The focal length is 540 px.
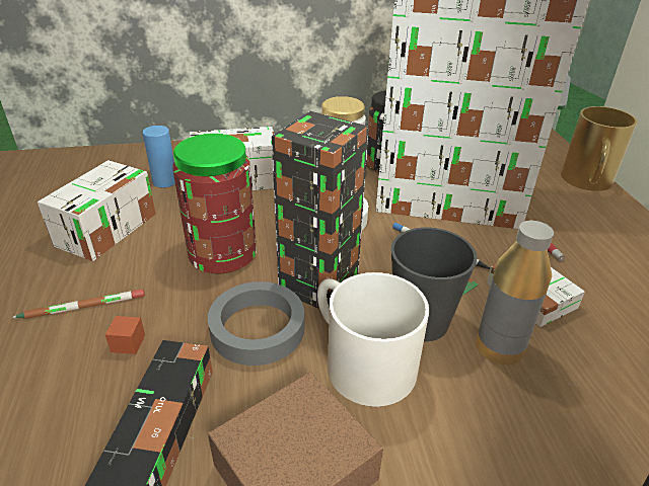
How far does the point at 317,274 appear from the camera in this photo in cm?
58.9

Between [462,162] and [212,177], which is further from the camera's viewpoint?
[462,162]

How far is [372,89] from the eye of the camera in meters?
1.13

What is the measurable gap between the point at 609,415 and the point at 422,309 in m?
0.21

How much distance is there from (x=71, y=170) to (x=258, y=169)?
0.32 meters

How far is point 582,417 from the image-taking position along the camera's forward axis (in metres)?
0.51

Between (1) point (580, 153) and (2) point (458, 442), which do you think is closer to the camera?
(2) point (458, 442)

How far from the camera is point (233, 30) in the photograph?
101.2 centimetres

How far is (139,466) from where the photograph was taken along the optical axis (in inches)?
16.45

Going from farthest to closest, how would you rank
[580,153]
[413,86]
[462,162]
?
[580,153] → [462,162] → [413,86]

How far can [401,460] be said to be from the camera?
18.49 inches

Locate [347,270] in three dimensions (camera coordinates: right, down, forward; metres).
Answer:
(0.026, 0.032, 0.620)

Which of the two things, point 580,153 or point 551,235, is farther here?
point 580,153

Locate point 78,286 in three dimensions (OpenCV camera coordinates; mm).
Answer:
(-296, 52, 644)

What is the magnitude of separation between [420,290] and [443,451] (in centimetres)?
14.8

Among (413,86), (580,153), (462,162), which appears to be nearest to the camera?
(413,86)

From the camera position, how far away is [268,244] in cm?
71.6

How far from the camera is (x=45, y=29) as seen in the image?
956 millimetres

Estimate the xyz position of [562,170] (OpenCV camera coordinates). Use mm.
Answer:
(388, -118, 874)

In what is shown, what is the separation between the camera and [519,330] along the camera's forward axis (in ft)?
1.73

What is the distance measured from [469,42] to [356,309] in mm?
336

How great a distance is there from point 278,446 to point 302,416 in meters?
0.03

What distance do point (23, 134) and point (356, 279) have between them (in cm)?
86.0
